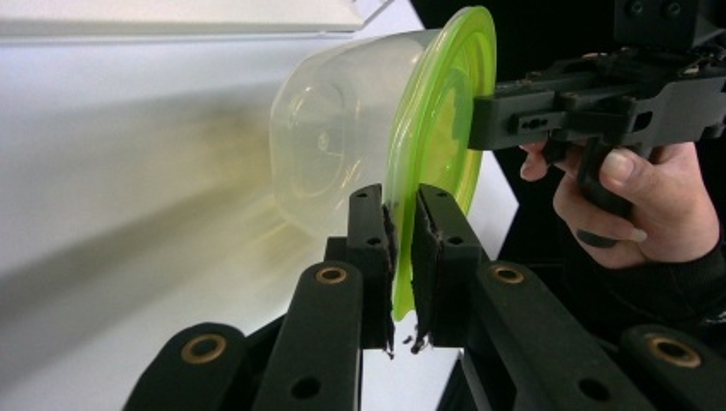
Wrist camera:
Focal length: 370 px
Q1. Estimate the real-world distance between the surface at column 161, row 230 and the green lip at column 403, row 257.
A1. 9.8 centimeters

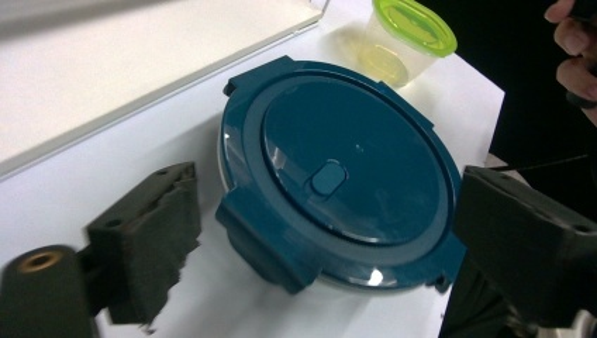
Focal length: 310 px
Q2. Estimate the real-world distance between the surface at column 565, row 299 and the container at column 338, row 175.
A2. 10.3 centimeters

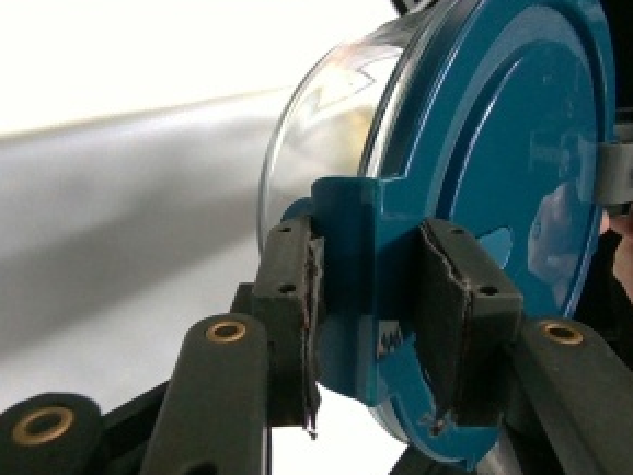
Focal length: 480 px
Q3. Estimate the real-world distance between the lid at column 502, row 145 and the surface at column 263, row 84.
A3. 21.8 centimeters

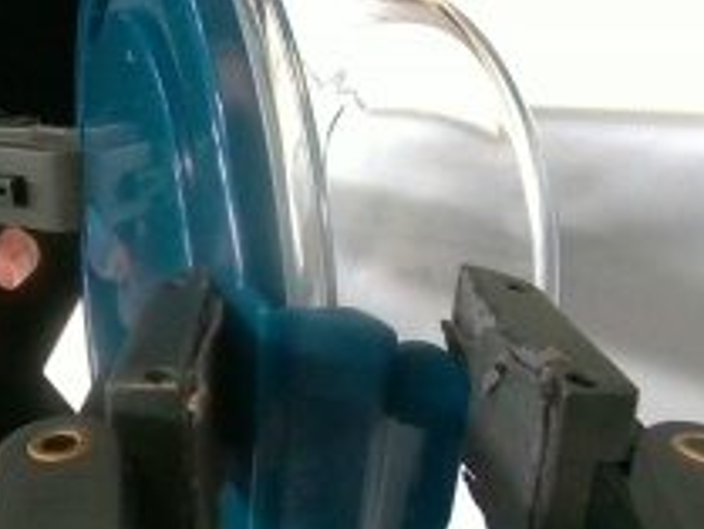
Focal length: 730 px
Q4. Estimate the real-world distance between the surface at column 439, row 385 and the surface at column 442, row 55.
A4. 29.7 centimeters

